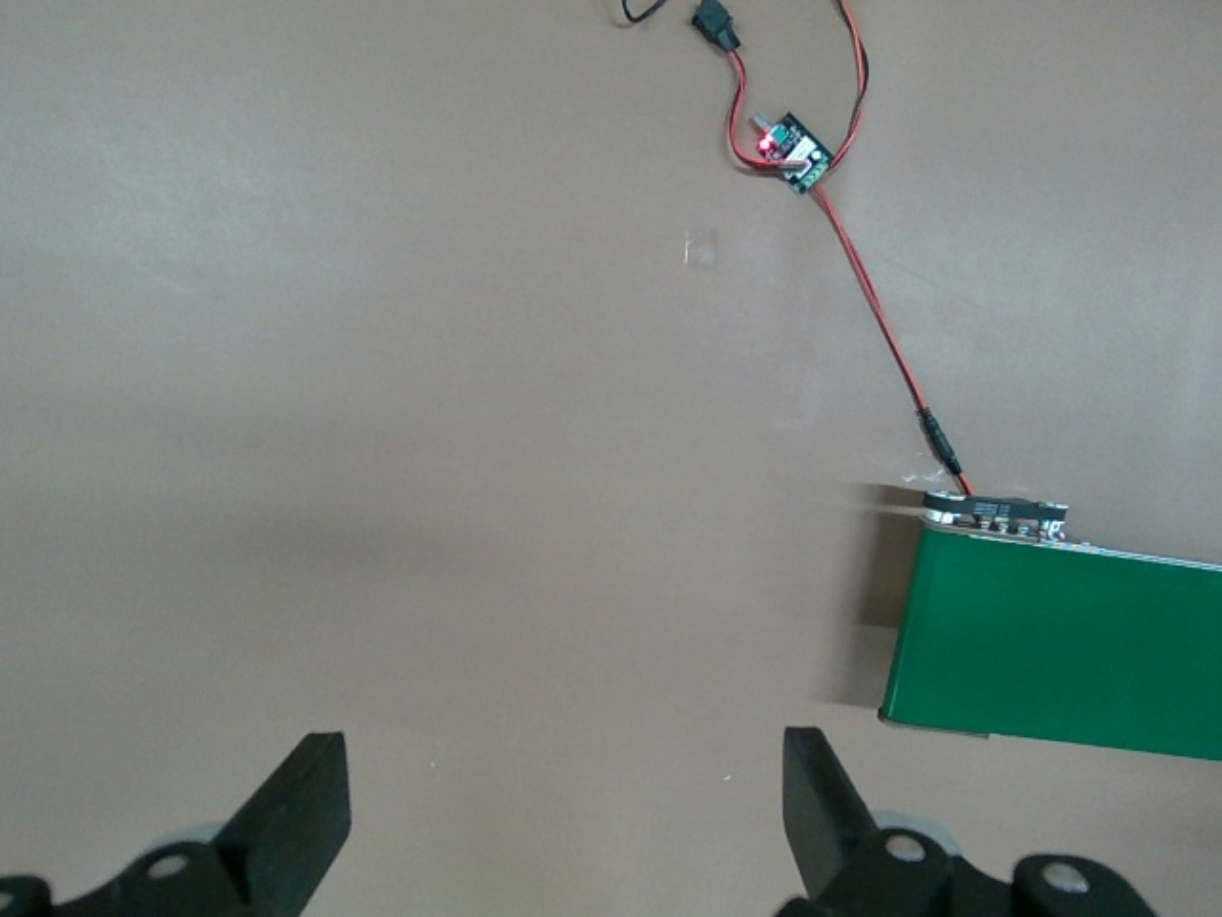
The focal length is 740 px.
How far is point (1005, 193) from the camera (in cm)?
55.4
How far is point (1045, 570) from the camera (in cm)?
53.4
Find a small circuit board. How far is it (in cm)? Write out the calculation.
Location: (787, 142)
Edges: (759, 119), (817, 177)
Size in pixels = sqrt((817 - 759)^2 + (177 - 119)^2) = 82 px
Physical size: about 6.0 cm
Distance = focal length * physical size / size in pixels = 740 * 6.0 / 82 = 54.1 cm
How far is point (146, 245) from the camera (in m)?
0.544
